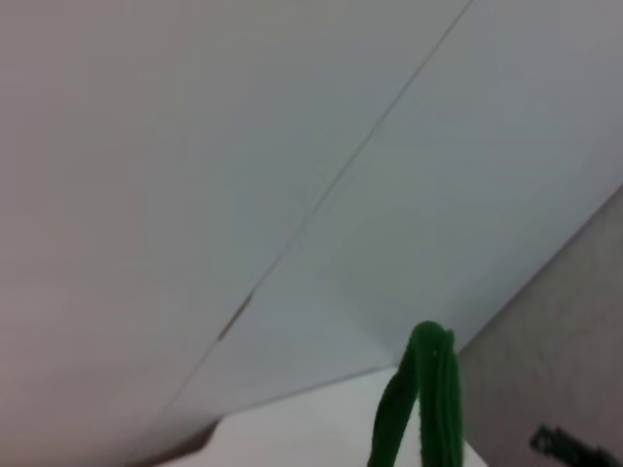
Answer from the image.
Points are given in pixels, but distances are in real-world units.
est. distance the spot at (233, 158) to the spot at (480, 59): 195 mm
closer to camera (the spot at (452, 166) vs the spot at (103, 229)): The spot at (103, 229)
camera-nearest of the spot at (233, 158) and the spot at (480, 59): The spot at (233, 158)
